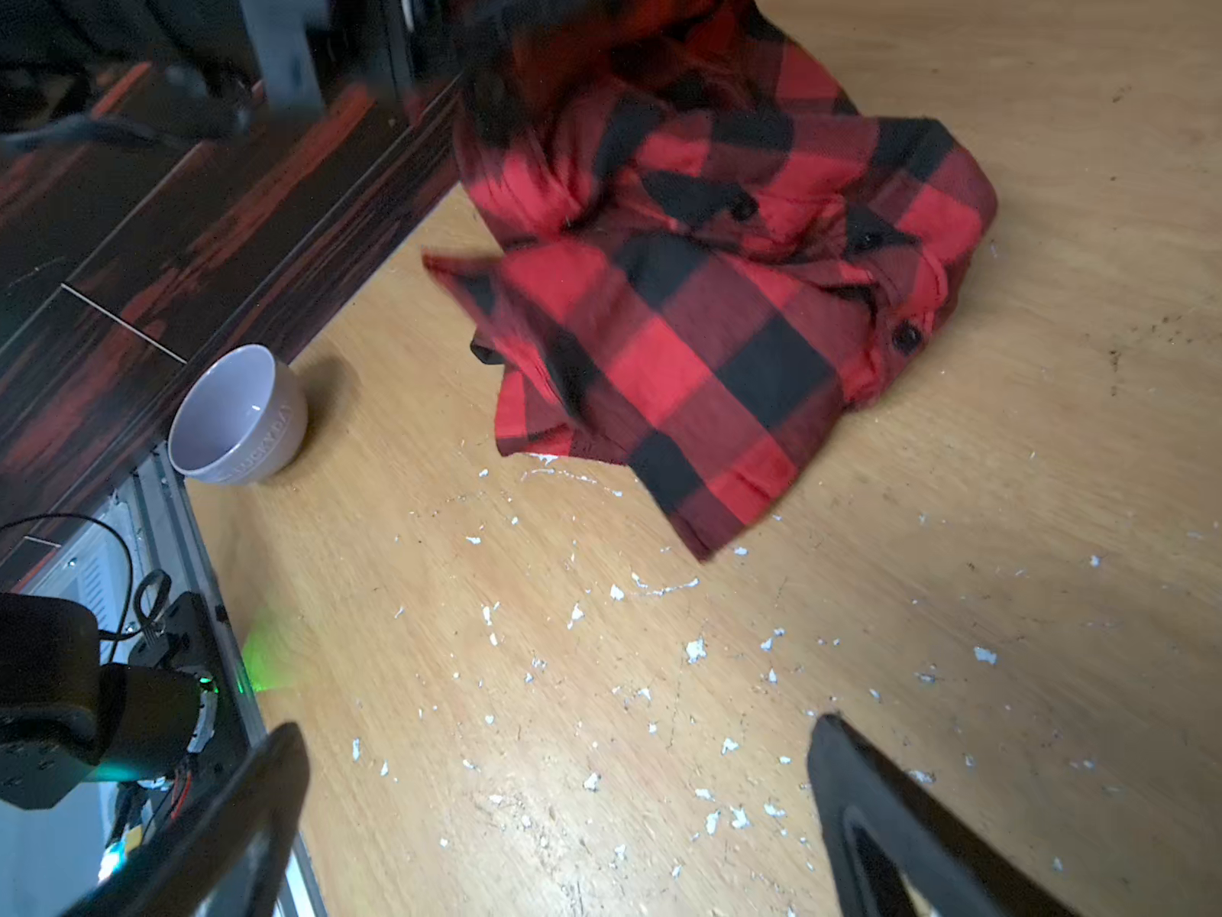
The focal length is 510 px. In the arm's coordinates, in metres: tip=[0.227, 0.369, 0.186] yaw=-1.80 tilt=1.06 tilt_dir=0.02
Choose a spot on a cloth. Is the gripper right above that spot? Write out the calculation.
Cloth: at (700, 318)
Going straight down, the gripper lands at: (697, 764)
Offset right in the picture ≈ 0.041 m
Offset up in the picture ≈ 0.179 m
Picture right, in the arm's axes = (cos(yaw), sin(yaw)) = (cos(-1.80), sin(-1.80)) = (-0.227, -0.974)
Picture up, in the arm's axes = (-sin(yaw), cos(yaw)) = (0.974, -0.227)
Move = offset right × picture right + offset up × picture up = 0.041 × (-0.227, -0.974) + 0.179 × (0.974, -0.227) = (0.165, -0.081) m
Goal = tip + move = (0.227, 0.369) + (0.165, -0.081) = (0.392, 0.288) m
Distance to move = √(0.165² + (-0.081)²) = 0.184 m
Lined up (within 0.02 m)? 0.184 ≥ 0.02, so no
